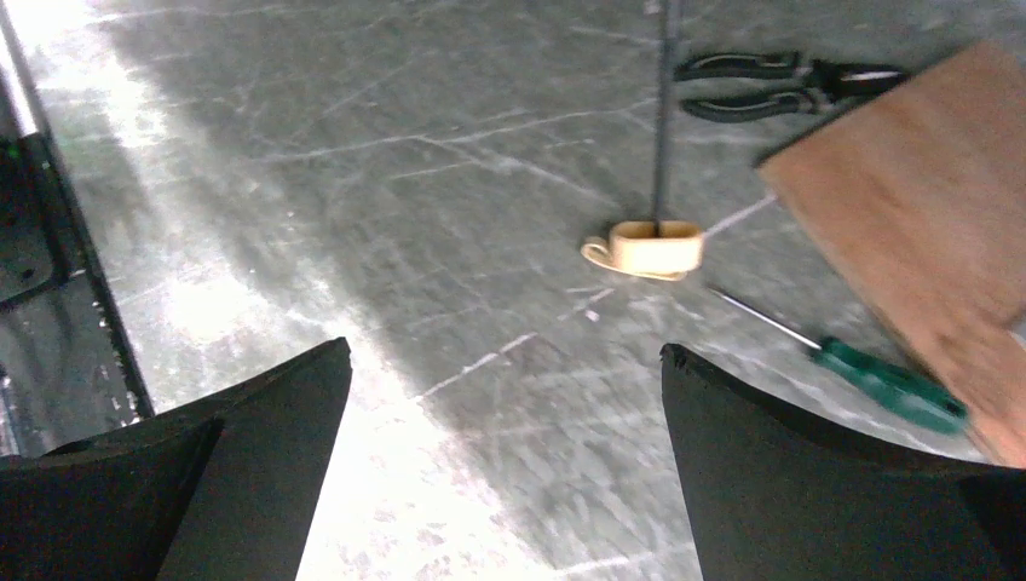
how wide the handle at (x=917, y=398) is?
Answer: 0.9 in.
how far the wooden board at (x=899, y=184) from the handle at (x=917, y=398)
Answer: 5.9 in.
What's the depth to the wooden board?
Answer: 14.0 in.
